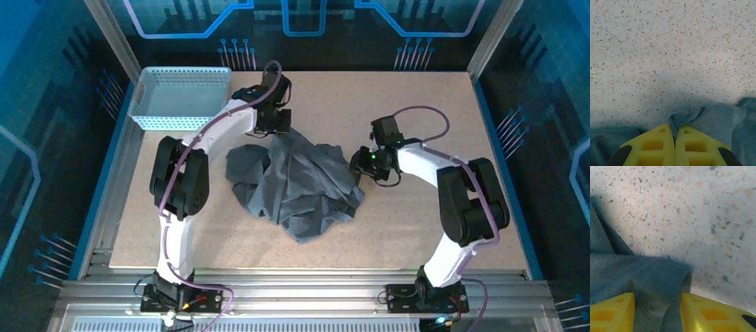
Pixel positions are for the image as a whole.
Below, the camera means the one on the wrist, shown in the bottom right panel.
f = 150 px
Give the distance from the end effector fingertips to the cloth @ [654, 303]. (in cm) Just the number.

0.3

